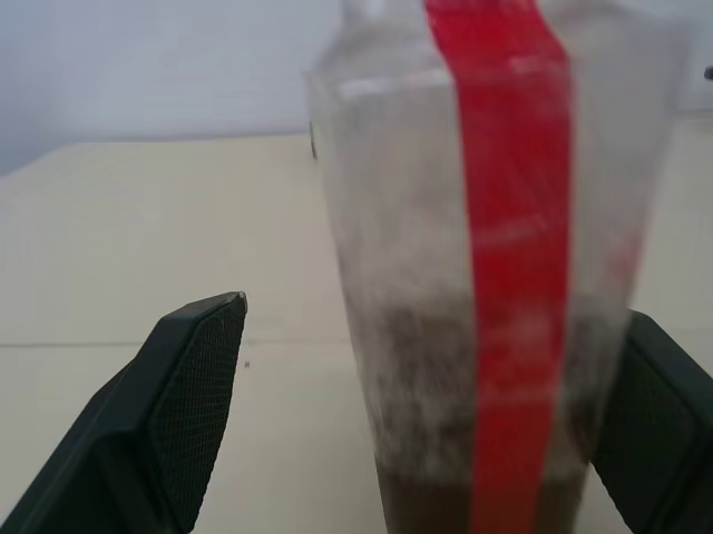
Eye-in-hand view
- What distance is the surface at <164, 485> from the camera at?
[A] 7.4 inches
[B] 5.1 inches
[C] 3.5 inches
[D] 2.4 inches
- [D]
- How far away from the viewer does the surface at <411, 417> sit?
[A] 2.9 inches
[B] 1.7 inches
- [A]
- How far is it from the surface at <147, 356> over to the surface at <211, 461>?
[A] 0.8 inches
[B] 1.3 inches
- [A]
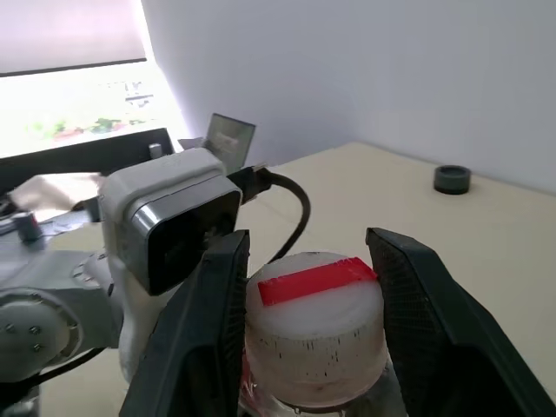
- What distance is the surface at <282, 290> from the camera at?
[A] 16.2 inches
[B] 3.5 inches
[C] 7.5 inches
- [B]
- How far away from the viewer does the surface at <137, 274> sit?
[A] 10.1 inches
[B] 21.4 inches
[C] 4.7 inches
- [C]
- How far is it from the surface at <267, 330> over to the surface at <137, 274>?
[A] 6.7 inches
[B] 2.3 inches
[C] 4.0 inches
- [B]
